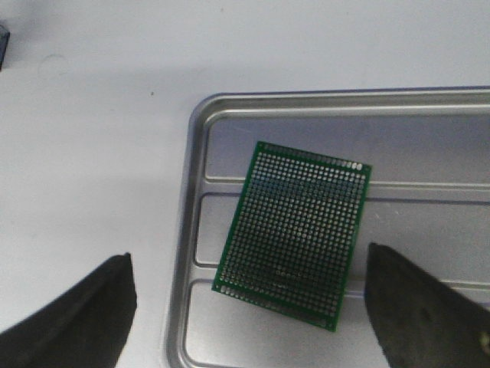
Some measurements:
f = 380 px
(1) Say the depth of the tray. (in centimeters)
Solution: 19.4 cm
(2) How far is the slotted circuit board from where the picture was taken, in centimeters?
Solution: 18.4 cm
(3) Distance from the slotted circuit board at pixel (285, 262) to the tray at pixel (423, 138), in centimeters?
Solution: 9.5 cm
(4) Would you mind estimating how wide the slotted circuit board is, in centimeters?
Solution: 6.0 cm
